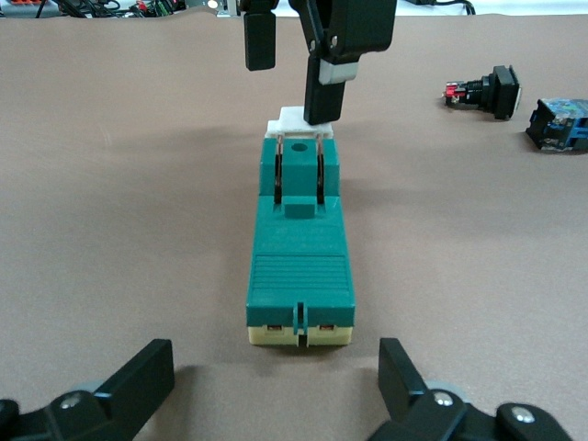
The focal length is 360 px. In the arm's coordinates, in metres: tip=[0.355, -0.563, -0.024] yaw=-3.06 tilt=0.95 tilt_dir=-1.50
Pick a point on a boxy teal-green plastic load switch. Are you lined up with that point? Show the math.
Boxy teal-green plastic load switch: pixel (299, 266)
Going straight down, the gripper lands at: (274, 359)
Offset right in the image ~ 0.011 m
Offset up in the image ~ 0.019 m
Image right, in the arm's axes = (cos(yaw), sin(yaw)) = (cos(-3.06), sin(-3.06)) = (-0.997, -0.082)
Image up, in the arm's axes = (-sin(yaw), cos(yaw)) = (0.082, -0.997)
Move = offset right * image right + offset up * image up = 0.011 * (-0.997, -0.082) + 0.019 * (0.082, -0.997) = (-0.009, -0.020) m
Goal = tip + move = (0.355, -0.563) + (-0.009, -0.020) = (0.346, -0.583) m
Distance to move = sqrt((-0.009)**2 + (-0.020)**2) = 0.022 m
Lined up (within 0.02 m)? 0.022 >= 0.02, so no
